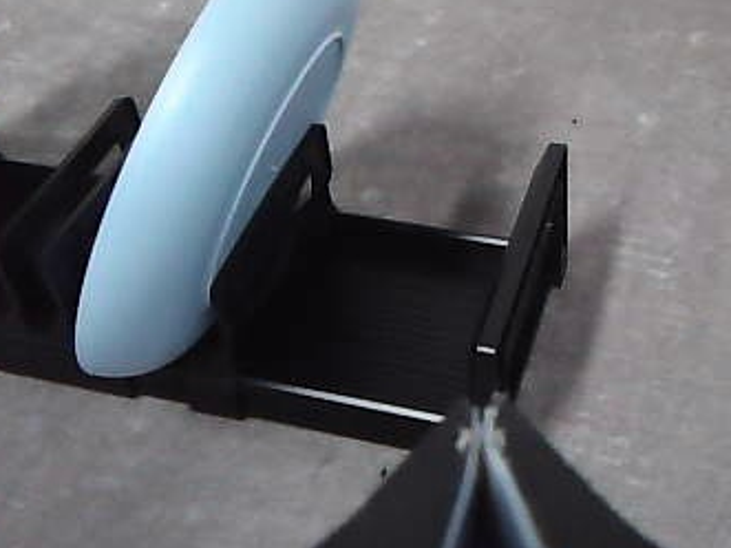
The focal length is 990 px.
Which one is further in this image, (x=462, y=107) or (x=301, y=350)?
(x=462, y=107)

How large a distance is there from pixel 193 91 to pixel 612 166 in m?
0.278

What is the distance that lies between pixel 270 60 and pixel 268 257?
0.139 metres

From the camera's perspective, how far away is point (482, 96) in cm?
56.9

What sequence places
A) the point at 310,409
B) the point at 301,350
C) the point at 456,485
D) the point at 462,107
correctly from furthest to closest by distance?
the point at 462,107 > the point at 301,350 > the point at 310,409 > the point at 456,485

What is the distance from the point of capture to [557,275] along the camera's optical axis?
1.505ft

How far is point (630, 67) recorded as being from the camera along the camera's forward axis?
568 millimetres

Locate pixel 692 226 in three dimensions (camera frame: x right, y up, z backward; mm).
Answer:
(161, 23, -475)

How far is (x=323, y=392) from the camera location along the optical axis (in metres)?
0.425

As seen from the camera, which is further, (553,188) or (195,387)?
(195,387)

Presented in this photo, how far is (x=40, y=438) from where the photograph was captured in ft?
1.457

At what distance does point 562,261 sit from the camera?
0.457 m

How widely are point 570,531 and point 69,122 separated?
55.1 centimetres

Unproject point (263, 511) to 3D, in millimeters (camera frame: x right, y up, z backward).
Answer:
(-39, -93, -405)

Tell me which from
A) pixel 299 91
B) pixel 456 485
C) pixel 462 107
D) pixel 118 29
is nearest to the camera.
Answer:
pixel 456 485

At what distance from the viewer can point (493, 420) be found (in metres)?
0.121

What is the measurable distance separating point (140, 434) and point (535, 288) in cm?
17.9

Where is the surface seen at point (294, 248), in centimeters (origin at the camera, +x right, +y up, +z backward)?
(-3.2, 1.2, -46.7)

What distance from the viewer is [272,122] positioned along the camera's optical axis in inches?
13.34

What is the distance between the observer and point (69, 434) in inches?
17.48

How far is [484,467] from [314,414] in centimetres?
31.5

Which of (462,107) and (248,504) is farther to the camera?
(462,107)

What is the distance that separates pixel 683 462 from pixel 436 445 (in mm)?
307
